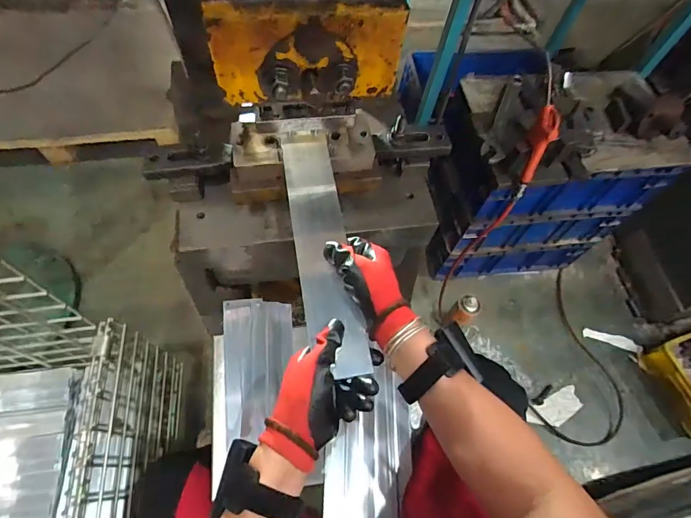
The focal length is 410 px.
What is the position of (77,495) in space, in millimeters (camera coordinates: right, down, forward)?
(-383, 338, 590)

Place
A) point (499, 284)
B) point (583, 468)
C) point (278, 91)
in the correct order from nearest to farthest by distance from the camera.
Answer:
point (278, 91), point (583, 468), point (499, 284)

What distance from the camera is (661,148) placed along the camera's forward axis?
0.992 m

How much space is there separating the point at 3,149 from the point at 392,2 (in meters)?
1.533

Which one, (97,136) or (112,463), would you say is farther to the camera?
(97,136)

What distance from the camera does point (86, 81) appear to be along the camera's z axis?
4.438 feet

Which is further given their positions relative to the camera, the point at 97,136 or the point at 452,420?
the point at 97,136

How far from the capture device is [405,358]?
1.388 ft

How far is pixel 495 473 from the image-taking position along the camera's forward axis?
0.365m

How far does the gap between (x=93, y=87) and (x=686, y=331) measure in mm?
2084

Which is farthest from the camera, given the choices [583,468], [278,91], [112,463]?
[583,468]

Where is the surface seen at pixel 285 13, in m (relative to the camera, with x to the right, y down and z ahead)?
(-0.049, -0.201, 0.338)

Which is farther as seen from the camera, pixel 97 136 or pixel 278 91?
pixel 97 136

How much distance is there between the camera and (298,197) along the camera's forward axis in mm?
528

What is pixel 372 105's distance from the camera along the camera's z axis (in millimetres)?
674

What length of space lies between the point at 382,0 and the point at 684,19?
1174mm

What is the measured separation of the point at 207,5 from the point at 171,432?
35.08 inches

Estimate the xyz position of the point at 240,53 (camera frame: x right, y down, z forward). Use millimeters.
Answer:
(-92, -180, 361)

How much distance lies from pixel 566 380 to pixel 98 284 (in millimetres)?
1396

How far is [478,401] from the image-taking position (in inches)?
15.17

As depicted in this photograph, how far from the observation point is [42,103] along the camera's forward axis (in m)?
1.334

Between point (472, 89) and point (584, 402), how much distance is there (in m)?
0.968

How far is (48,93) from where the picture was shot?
1.330 meters
